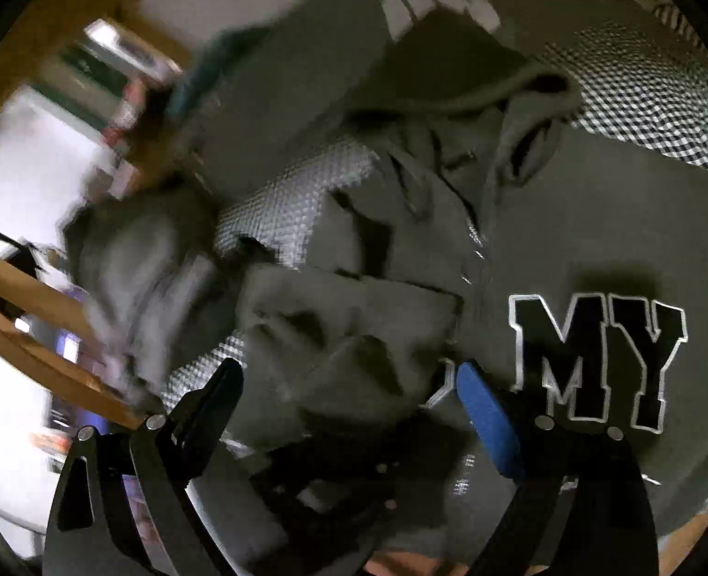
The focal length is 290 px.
Is the hood at pixel 504,104 more than 400 mm from where the picture was taken? Answer yes or no.

no

Any idea how far the spot at 388,61 is from the hood at pixel 504,104 (mm)? No need to be exact. Digits only.

164

Guess how far the spot at 437,109 is from the lens. [mm] No need to be exact. Digits only.

283

What's the depth of the spot at 247,227 in this frame (mm)? No need to be exact. Digits only.

478

Let me know the depth of the spot at 383,166. [mm] No need to be exact. Digits only.

297

What is the depth value of the spot at 428,307 (mm)? No need to be exact. Digits only.

215

